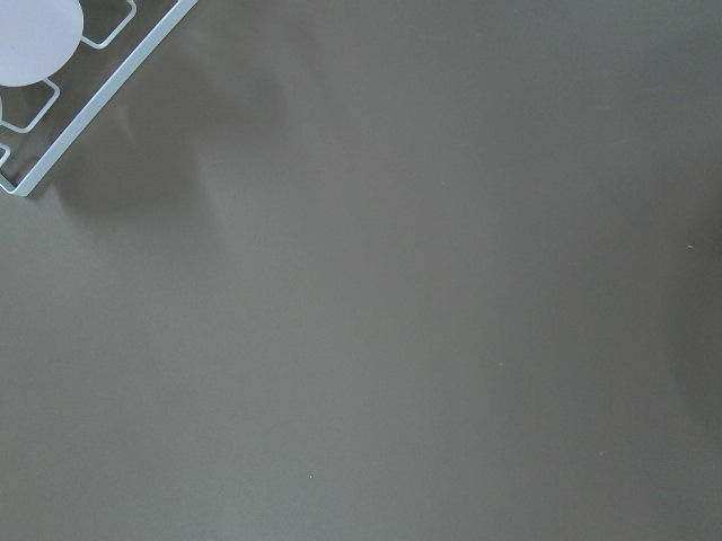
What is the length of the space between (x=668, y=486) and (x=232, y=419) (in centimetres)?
31.8

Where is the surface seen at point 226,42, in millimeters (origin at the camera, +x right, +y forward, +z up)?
(-105, 408, 180)

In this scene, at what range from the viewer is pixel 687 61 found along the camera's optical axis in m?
0.368

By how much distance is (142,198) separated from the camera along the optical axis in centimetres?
41.4

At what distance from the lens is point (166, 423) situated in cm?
40.9

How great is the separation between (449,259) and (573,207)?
0.095 m

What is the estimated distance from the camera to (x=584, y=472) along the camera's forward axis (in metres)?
0.372

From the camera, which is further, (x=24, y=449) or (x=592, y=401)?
(x=24, y=449)

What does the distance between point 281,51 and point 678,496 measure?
1.426ft

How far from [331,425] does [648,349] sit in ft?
0.768

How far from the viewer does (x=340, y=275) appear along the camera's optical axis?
1.295 feet

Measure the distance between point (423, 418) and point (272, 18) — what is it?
0.325m

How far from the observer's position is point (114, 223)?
41.6 centimetres

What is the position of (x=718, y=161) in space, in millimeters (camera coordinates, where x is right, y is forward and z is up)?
(250, 365, 78)

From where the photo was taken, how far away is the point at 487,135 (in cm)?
38.4

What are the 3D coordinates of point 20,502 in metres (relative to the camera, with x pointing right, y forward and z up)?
(-0.276, 0.423, -0.187)

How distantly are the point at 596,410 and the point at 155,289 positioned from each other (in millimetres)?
342

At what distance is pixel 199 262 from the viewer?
408mm

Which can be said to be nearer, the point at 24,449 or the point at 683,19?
the point at 683,19

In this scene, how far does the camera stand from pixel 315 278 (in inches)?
15.62

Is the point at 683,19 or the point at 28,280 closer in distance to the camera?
the point at 683,19
